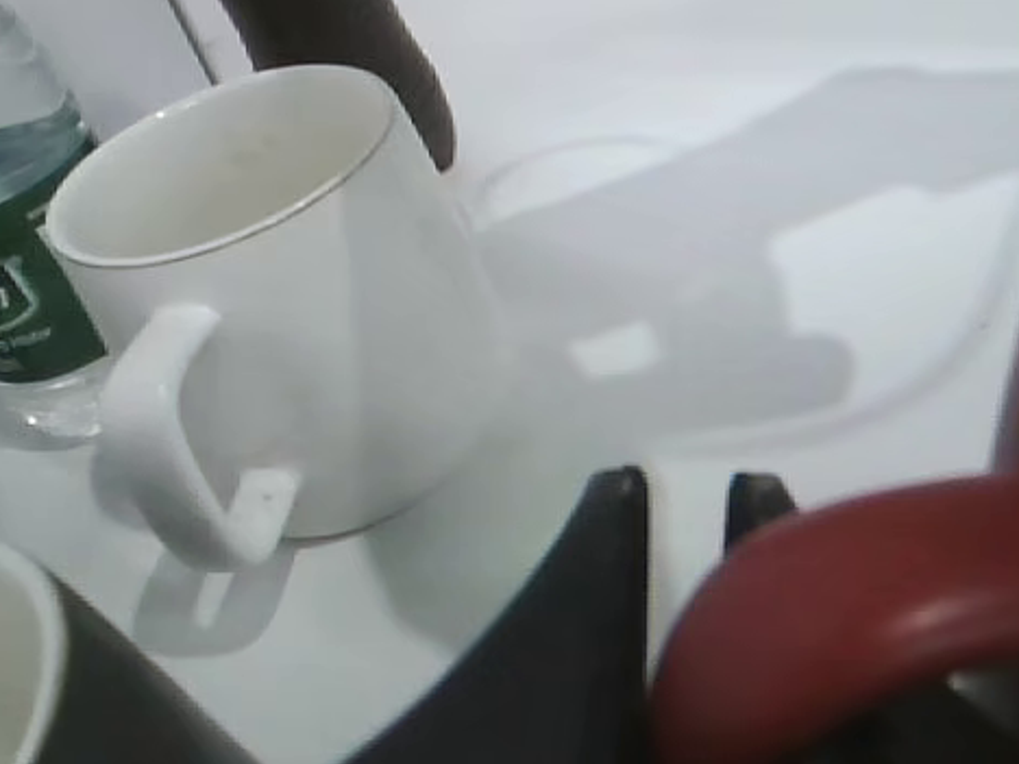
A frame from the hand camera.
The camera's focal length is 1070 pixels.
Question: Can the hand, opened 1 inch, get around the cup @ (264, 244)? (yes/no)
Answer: no

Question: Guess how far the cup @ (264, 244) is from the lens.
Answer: 8.8 inches

